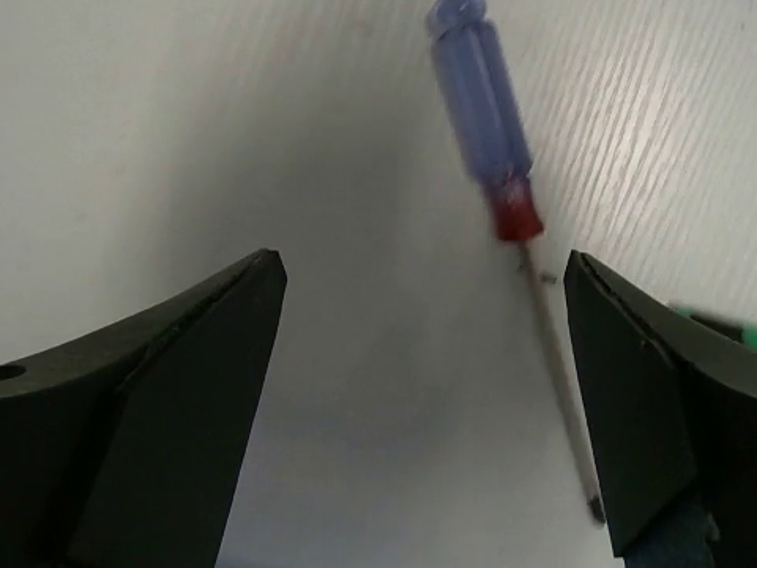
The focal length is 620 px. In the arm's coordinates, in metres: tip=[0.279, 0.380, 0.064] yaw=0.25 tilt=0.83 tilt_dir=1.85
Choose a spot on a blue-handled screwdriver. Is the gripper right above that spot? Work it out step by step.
Blue-handled screwdriver: at (480, 119)
Spot straight below the gripper: (432, 243)
Offset right in the picture ≈ 0.014 m
Offset up in the picture ≈ 0.039 m
Picture right, in the arm's axes = (cos(yaw), sin(yaw)) = (cos(0.25), sin(0.25)) = (0.969, 0.247)
Picture up, in the arm's axes = (-sin(yaw), cos(yaw)) = (-0.247, 0.969)
Move = offset right × picture right + offset up × picture up = 0.014 × (0.969, 0.247) + 0.039 × (-0.247, 0.969) = (0.004, 0.041) m
New position = tip + move = (0.279, 0.380) + (0.004, 0.041) = (0.283, 0.421) m
Length of the move = √(0.004² + 0.041²) = 0.041 m
Lined up (within 0.02 m)? 0.041 ≥ 0.02, so no
